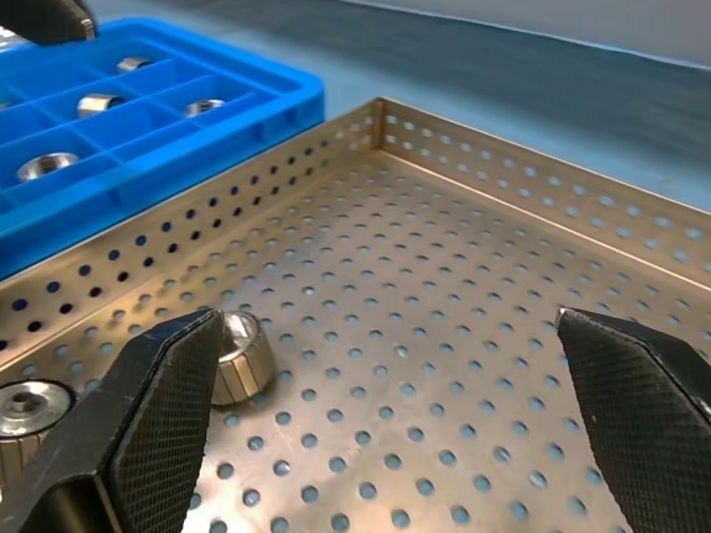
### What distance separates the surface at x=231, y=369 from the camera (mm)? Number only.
191

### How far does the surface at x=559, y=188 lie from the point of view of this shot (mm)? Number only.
293

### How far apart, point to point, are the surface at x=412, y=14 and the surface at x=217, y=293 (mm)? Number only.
509

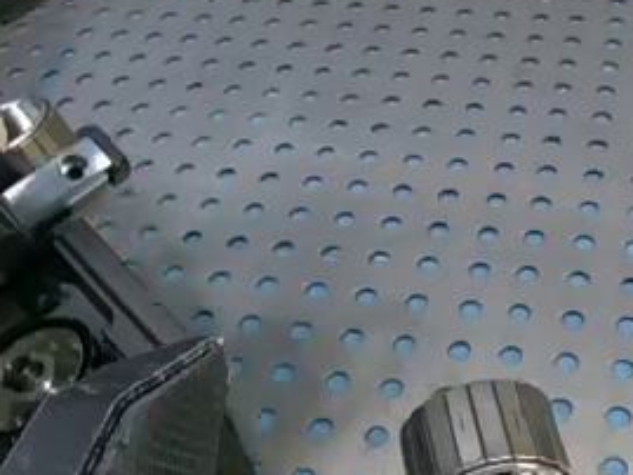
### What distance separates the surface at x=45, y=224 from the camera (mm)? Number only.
185

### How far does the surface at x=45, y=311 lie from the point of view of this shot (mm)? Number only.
198

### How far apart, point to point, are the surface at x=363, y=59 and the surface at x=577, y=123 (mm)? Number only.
87

